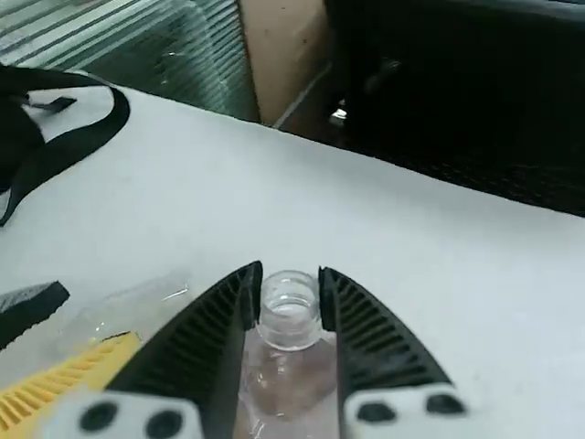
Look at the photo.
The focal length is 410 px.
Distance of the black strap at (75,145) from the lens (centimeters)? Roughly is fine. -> about 55 centimeters
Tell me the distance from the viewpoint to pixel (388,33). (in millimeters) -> about 483 millimeters
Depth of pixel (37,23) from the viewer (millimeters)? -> about 700 millimeters
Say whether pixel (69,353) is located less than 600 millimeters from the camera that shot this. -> yes
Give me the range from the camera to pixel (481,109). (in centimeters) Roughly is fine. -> about 51 centimeters
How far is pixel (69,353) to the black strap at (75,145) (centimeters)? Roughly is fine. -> about 30 centimeters
